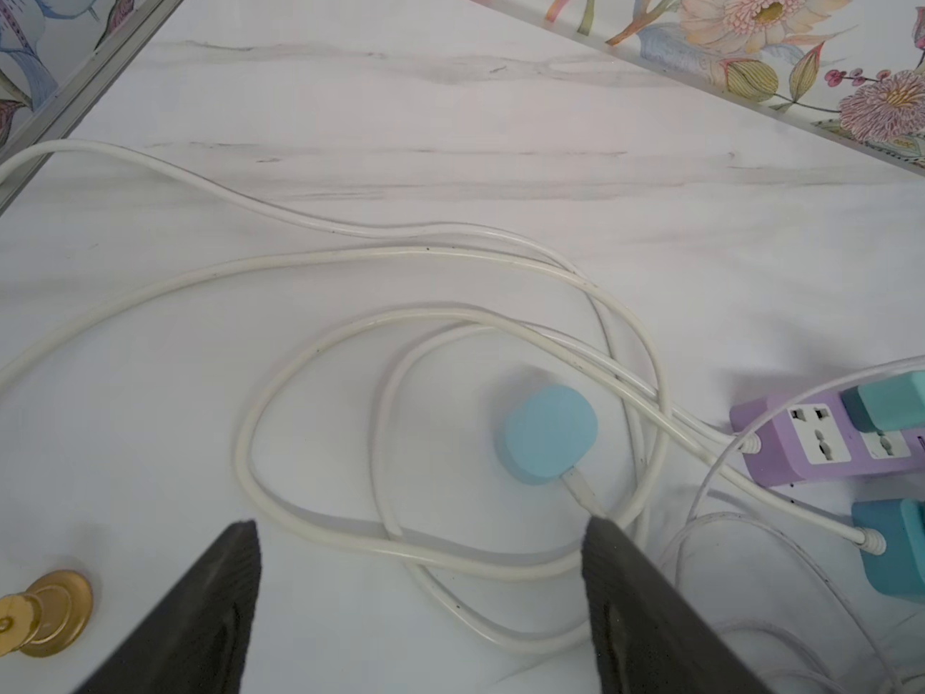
Operator: The purple power strip @ 823,454 is on the left or the right of the end effector?
Robot: right
Operator: The blue power strip @ 918,572: how far in front of the fingers, along the direction the hand points? Round it.
Robot: 11 centimeters
Operator: Please report the left/right offset of the blue power strip @ 918,572 from the gripper. Round it.
Robot: right: 28 centimeters
